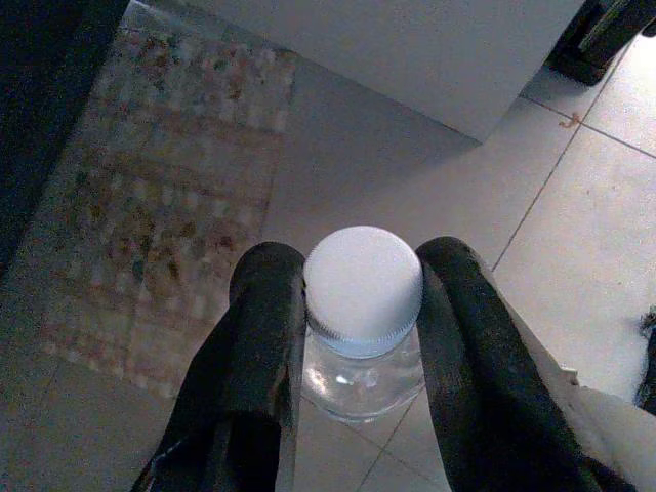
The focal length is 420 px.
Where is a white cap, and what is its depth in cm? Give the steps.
Position in the image: (363, 274)
Edge pixels: (363, 227), (363, 357)
Span in the image = 357 - 227 = 130 px
True span ≈ 2.9 cm
Distance from the camera = focal length * true span / span in the image = 420 * 2.9 / 130 = 9.4 cm
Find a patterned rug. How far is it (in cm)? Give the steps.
Position in the image: (171, 151)
Edge pixels: (116, 377), (198, 37)
Span in the image = sqrt((198 - 116)^2 + (377 - 37)^2) = 350 px
True span ≈ 60.1 cm
Distance from the camera = focal length * true span / span in the image = 420 * 60.1 / 350 = 72.1 cm
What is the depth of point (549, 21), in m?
0.29
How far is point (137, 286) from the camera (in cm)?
71.7
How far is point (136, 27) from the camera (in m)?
0.72
